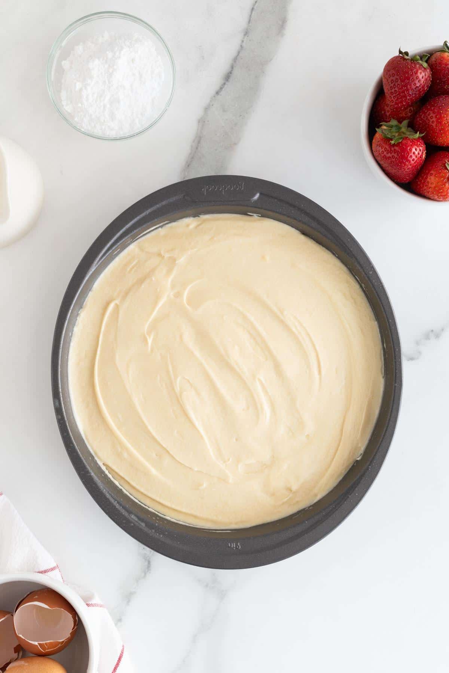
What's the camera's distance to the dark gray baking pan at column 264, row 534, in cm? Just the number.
58
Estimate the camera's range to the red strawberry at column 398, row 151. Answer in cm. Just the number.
55
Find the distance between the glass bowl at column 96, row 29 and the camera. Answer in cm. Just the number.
61
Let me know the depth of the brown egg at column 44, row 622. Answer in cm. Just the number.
54
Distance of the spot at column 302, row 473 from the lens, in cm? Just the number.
59
